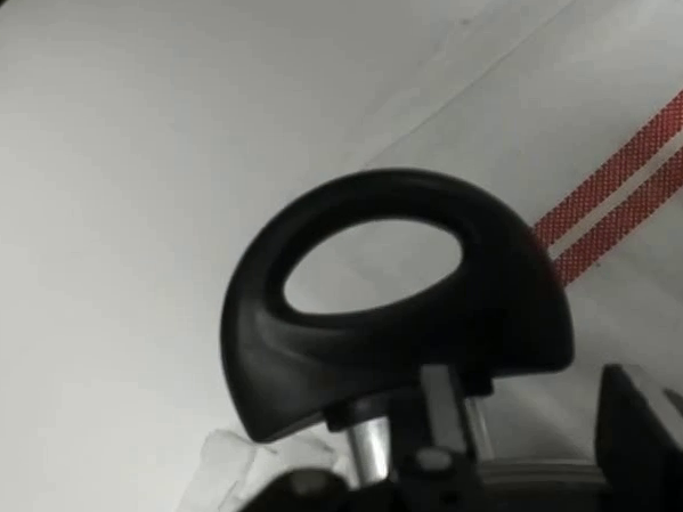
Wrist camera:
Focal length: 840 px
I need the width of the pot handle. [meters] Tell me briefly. 0.051 metres, roughly.
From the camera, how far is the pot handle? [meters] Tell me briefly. About 0.188 metres.
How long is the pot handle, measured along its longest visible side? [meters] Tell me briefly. About 0.079 metres.
